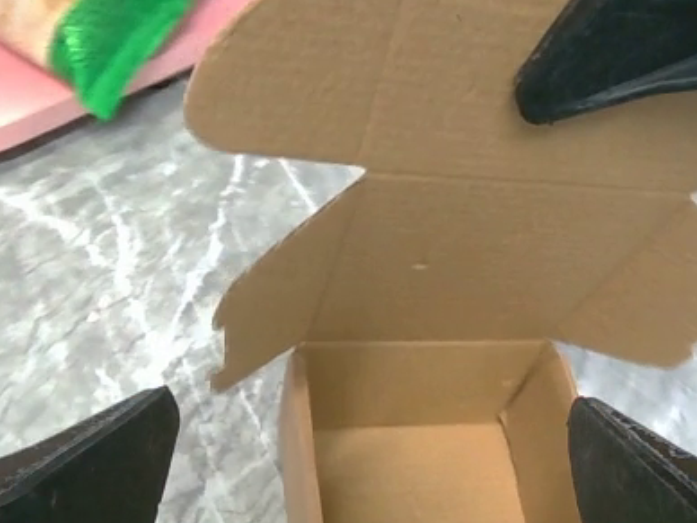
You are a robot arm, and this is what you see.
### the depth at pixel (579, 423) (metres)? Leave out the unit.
0.137

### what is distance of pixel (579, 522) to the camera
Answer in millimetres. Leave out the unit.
255

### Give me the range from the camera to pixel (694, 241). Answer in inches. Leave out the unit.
8.4

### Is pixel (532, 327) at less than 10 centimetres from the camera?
no

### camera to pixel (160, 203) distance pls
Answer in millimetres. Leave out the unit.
377

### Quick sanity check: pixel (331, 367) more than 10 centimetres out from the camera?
yes

